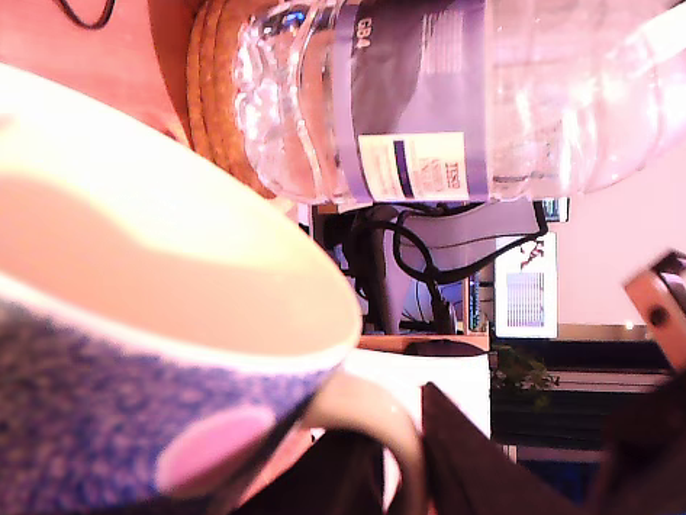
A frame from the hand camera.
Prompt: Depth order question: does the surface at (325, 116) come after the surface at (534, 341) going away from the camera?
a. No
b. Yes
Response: a

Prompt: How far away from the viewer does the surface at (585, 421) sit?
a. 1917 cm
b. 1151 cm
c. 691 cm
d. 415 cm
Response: d

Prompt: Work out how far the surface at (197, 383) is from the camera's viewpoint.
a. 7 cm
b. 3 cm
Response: a

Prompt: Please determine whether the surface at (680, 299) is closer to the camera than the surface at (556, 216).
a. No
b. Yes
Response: b

